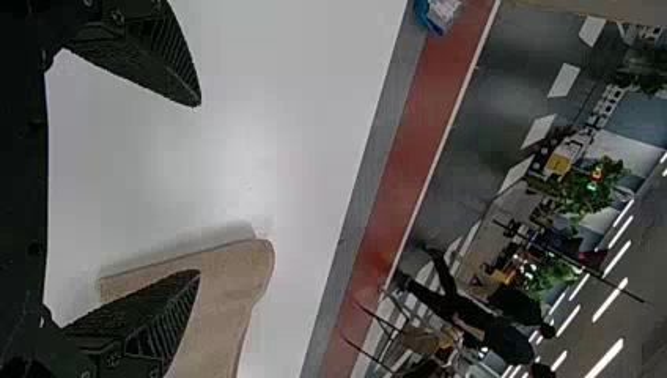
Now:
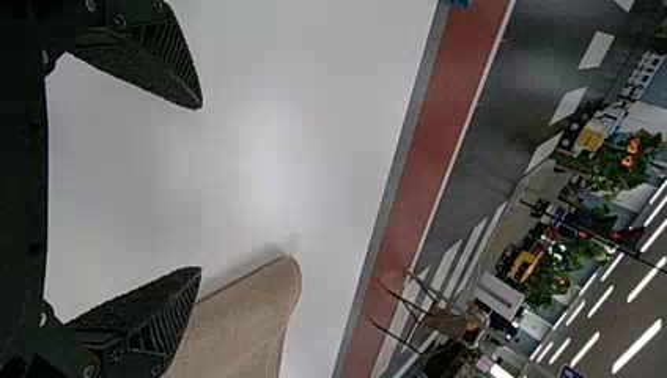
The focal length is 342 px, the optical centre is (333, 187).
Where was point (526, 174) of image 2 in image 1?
[499, 194]
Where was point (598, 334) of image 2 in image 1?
[566, 353]
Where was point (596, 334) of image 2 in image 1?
[564, 353]
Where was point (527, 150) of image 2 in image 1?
[501, 171]
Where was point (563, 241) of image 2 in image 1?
[535, 261]
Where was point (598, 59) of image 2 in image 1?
[566, 88]
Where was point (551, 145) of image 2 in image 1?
[523, 168]
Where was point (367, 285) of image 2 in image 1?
[341, 302]
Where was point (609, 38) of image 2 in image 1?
[575, 70]
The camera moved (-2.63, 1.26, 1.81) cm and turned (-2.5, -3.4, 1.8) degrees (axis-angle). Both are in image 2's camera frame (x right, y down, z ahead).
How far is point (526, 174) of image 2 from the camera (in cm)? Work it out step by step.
Match in image 1: (499, 194)
Lens distortion: small
Without the rotation = (499, 194) rotated by (2.5, 3.4, -1.8) degrees = (525, 173)
Parallax in x = 525 - 526 = -1 px, too small to triangulate
Estimated depth ≈ 629.3 cm
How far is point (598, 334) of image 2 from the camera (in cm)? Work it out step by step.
Match in image 1: (566, 353)
Lens distortion: small
Without the rotation = (566, 353) rotated by (2.5, 3.4, -1.8) degrees = (597, 334)
Parallax in x = 597 - 598 = -1 px, too small to triangulate
Estimated depth ≈ 694.9 cm
